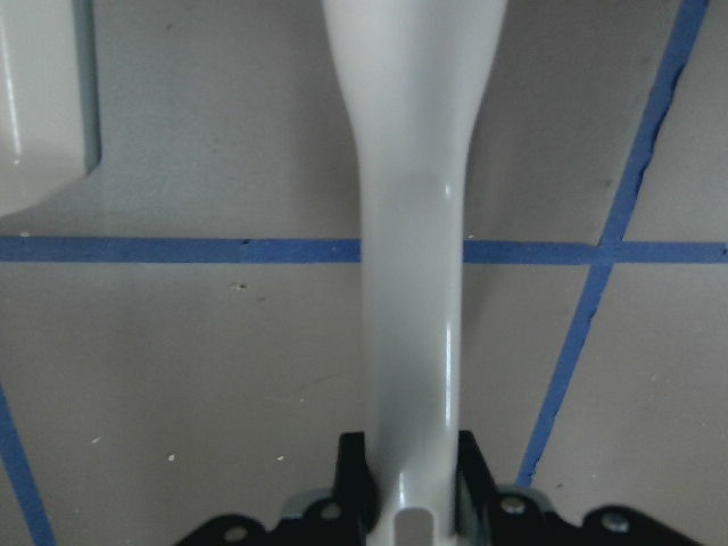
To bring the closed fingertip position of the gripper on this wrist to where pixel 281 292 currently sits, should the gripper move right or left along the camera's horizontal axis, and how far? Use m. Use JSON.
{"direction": "left", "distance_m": 0.044}

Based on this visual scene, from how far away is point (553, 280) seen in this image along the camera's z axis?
21.5 centimetres

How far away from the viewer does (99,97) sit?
15.5 cm

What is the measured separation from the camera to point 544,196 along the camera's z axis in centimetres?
19.4

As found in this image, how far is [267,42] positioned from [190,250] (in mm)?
74

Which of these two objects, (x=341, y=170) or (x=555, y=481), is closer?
(x=341, y=170)

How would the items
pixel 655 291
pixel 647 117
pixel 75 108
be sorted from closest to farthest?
pixel 75 108 < pixel 647 117 < pixel 655 291

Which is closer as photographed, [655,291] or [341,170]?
[341,170]

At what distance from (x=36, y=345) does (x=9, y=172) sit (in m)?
0.068

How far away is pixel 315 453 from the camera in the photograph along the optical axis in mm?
246

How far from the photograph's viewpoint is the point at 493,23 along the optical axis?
0.112 meters

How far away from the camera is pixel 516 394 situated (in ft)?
0.806

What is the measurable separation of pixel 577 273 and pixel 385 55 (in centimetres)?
14.1

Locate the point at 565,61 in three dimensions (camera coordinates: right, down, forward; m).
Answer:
(0.064, -0.068, 0.169)

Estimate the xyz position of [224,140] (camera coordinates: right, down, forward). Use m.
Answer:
(-0.044, -0.042, 0.167)

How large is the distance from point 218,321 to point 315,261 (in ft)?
0.146

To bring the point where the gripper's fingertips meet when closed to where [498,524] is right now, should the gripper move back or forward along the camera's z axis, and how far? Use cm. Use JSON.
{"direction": "back", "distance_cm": 5.3}

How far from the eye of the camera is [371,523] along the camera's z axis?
13.2cm

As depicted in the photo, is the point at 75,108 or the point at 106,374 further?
the point at 106,374

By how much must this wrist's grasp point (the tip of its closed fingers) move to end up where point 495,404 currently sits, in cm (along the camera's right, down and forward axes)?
(4.8, 0.3, 8.6)

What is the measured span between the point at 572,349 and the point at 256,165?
0.159m

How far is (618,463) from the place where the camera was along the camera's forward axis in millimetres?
285

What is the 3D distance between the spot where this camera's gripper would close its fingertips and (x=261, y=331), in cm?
7.8

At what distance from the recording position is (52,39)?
14.3cm

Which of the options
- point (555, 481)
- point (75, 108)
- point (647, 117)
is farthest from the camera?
point (555, 481)

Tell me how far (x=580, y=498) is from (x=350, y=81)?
0.909 feet

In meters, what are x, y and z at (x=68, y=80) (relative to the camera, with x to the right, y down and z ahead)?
(-0.084, -0.055, 0.149)
